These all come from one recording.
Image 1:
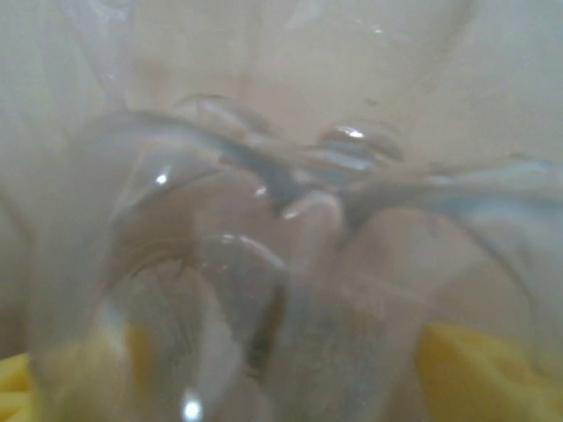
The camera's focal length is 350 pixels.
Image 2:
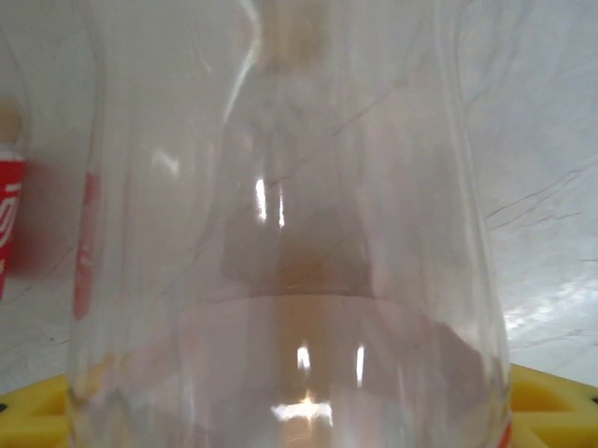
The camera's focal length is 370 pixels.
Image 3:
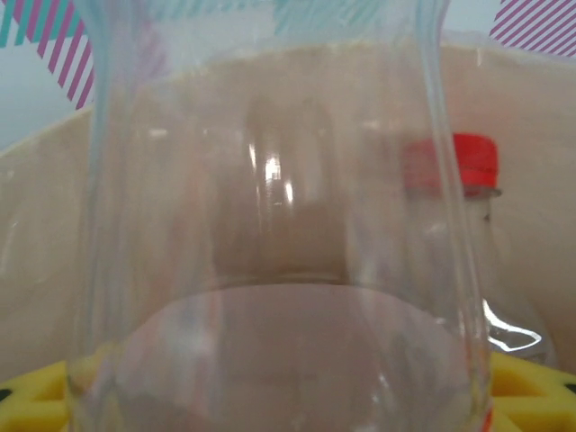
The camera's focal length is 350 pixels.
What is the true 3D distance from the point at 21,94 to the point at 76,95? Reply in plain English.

4.2 cm

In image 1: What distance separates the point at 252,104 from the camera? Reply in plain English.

The camera is 21.6 cm from the point at 252,104.

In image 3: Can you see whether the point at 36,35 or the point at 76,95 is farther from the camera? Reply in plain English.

The more distant is the point at 76,95.

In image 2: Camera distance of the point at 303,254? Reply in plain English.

11.7 cm from the camera.

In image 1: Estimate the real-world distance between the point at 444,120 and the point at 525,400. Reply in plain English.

Around 20.7 cm.

